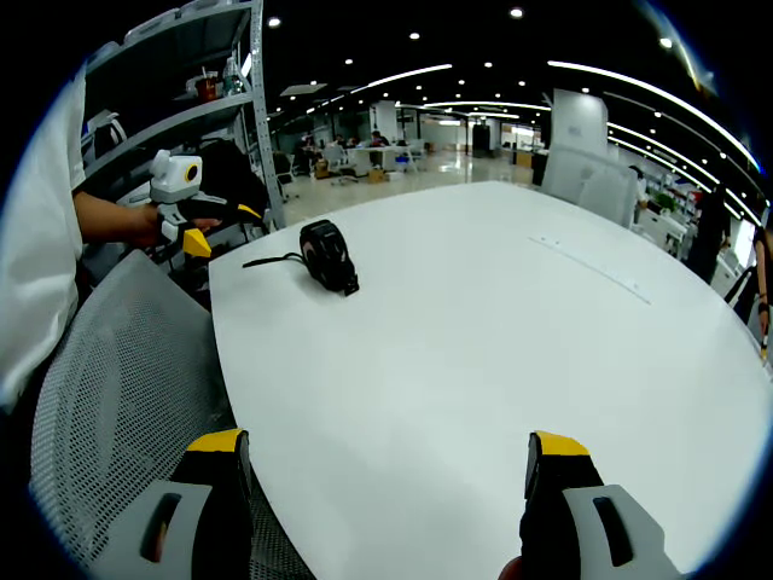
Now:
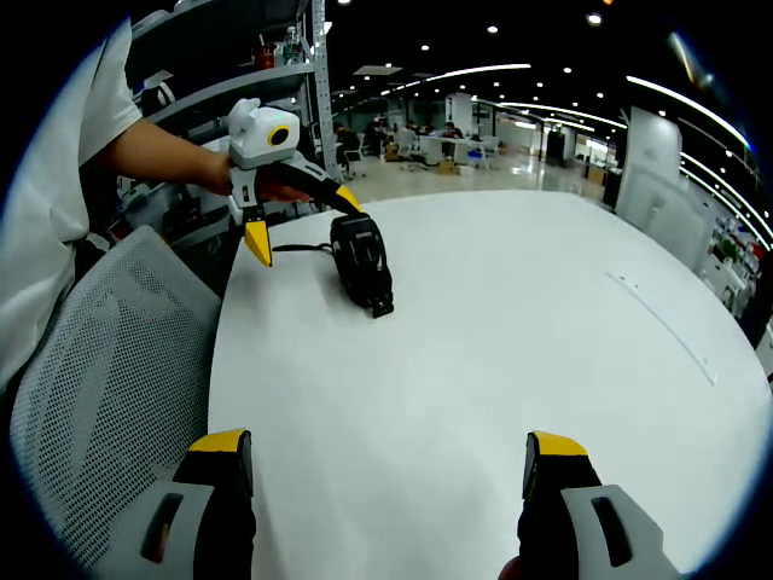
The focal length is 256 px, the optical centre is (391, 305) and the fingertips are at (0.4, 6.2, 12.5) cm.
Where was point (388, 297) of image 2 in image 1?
[354, 279]
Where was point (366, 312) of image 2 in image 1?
[339, 294]
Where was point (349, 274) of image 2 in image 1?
[323, 267]
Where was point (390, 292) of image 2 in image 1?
[355, 275]
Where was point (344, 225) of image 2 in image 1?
[313, 230]
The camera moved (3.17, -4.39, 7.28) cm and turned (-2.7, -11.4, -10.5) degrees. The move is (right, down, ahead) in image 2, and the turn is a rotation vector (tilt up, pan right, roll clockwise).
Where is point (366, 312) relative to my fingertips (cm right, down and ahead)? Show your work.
Same point in image 1: (339, 294)
Lens distortion: small
Without the rotation = (339, 294) rotated by (2.7, 11.4, 10.5) degrees = (394, 278)
Parallax in y = 278 − 312 = -34 px
Pixels from centre = 278 − 305 = -27 px
Depth = (focal length × move down − pixels from centre × move ahead) ÷ parallax = (256 × (-4.39) − (-27) × 7.28) ÷ (-34) = (-1123.84 − (-196.56)) ÷ (-34) = -927.28 ÷ (-34) = 27.3 cm
Right of the camera = (x − centre x) × depth ÷ focal length = (366 − 391) × 27.3 ÷ 256 = -2.7 cm
Down from the camera = (y − centre y) × depth ÷ focal length = (312 − 305) × 27.3 ÷ 256 = 0.7 cm
From the fingertips = (right, down, depth) − fingertips = (-2.7, 0.7, 27.3) − (0.4, 6.2, 12.5) = (-3.1, -5.5, 14.8) cm
Would closing now pinch that exact spot? no
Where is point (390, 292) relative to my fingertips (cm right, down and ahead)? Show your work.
Same point in image 1: (355, 275)
Lens distortion: small
Without the rotation = (355, 275) rotated by (2.7, 11.4, 10.5) degrees = (413, 262)
Parallax in y = 262 − 292 = -30 px
Pixels from centre = 262 − 305 = -43 px
Depth = (focal length × move down − pixels from centre × move ahead) ÷ parallax = (256 × (-4.39) − (-43) × 7.28) ÷ (-30) = (-1123.84 − (-313.04)) ÷ (-30) = -810.8 ÷ (-30) = 27.0 cm
Right of the camera = (x − centre x) × depth ÷ focal length = (390 − 391) × 27.0 ÷ 256 = -0.1 cm
Down from the camera = (y − centre y) × depth ÷ focal length = (292 − 305) × 27.0 ÷ 256 = -1.4 cm
From the fingertips = (right, down, depth) − fingertips = (-0.1, -1.4, 27.0) − (0.4, 6.2, 12.5) = (-0.5, -7.6, 14.5) cm
Would closing now pinch that exact spot? no
